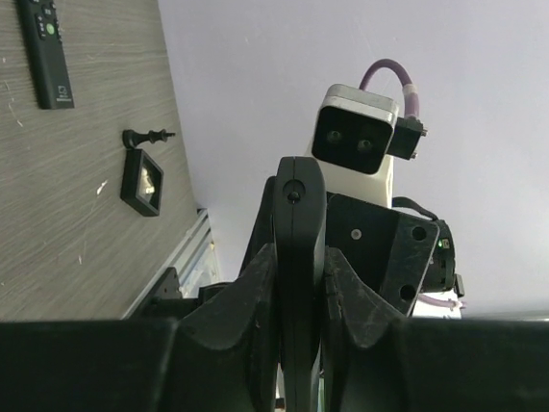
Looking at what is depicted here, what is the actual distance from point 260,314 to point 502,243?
847 millimetres

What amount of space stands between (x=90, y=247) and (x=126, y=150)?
0.147 m

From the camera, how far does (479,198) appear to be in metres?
0.767

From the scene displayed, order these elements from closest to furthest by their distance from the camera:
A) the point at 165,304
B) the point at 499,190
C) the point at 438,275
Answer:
the point at 438,275
the point at 165,304
the point at 499,190

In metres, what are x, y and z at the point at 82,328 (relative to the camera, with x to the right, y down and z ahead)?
(-0.016, 0.010, 0.035)

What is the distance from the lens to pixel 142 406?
0.032m

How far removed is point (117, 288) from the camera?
0.503 m

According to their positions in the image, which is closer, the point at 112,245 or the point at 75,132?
the point at 75,132

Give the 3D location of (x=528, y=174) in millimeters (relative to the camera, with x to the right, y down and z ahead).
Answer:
(477, -59, 740)

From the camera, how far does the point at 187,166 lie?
0.762m

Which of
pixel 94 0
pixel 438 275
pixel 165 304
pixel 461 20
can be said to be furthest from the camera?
pixel 461 20

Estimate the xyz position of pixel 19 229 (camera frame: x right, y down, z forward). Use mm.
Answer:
(-211, 19, 361)

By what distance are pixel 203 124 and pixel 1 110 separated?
1.432 ft

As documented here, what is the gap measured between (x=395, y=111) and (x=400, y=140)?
0.053ft

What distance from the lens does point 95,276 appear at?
463mm

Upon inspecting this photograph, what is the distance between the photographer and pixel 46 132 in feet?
1.319

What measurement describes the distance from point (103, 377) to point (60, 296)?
422 mm

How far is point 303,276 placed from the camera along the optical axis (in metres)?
0.110

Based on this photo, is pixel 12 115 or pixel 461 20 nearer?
pixel 12 115

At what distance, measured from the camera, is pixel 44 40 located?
38.7 cm

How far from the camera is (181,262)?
0.696m

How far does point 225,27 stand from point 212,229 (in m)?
0.380

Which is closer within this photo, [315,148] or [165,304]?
[315,148]
